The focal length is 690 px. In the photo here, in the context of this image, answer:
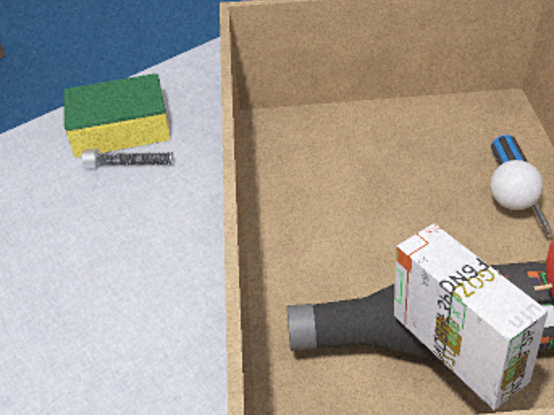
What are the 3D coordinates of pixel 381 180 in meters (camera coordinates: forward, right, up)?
(0.608, 0.092, 0.025)

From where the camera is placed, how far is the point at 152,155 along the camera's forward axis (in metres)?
0.625

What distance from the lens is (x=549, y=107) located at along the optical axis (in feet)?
2.048

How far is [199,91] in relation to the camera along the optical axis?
709mm

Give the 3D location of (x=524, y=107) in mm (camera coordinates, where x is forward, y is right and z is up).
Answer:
(666, 240, 98)

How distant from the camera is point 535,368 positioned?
48.1 cm

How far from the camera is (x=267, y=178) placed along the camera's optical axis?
0.615 metres

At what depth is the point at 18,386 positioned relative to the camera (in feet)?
1.618

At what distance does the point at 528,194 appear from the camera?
1.747ft

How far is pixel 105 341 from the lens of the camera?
514 millimetres

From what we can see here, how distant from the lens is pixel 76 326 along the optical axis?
524mm

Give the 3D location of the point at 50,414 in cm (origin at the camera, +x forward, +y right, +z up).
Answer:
(47.8, -15.1, -13.7)
